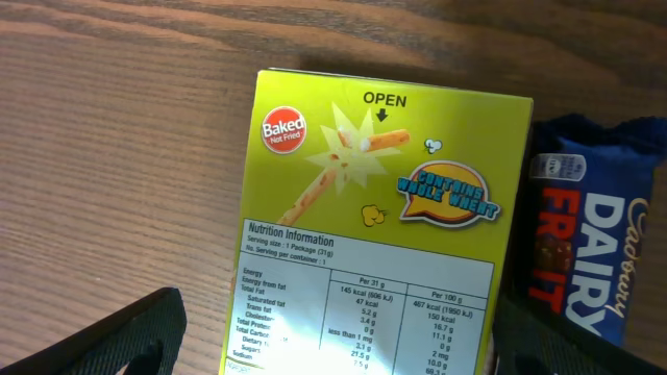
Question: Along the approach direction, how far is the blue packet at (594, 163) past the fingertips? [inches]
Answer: 0.6 inches

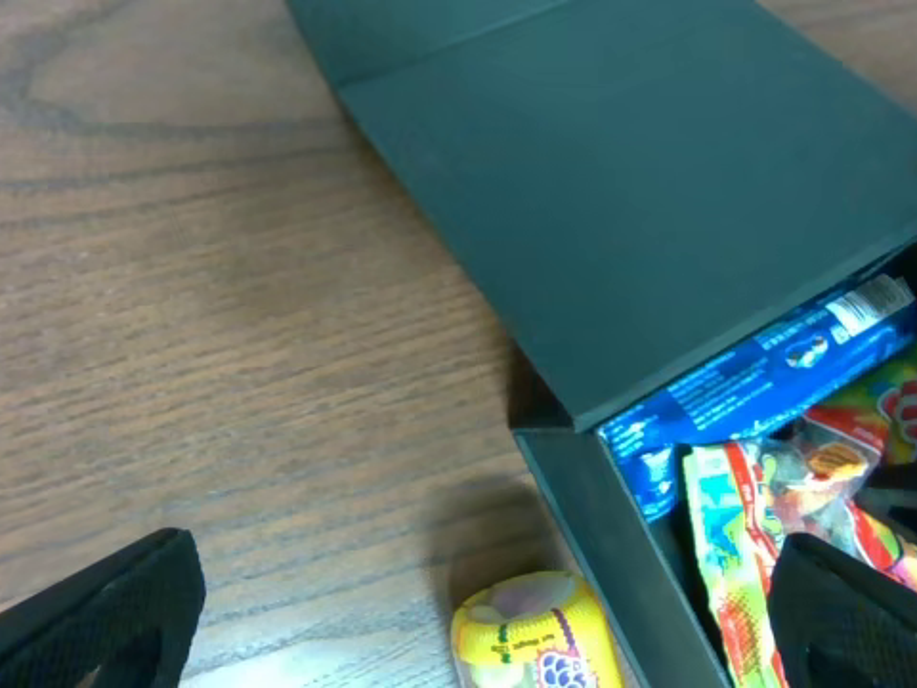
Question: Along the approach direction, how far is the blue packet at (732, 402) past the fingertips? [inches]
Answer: 5.3 inches

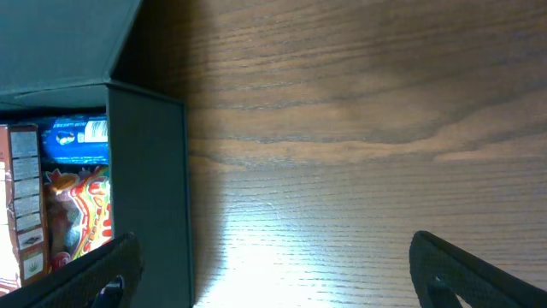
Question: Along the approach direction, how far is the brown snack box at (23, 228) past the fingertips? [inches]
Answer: 3.8 inches

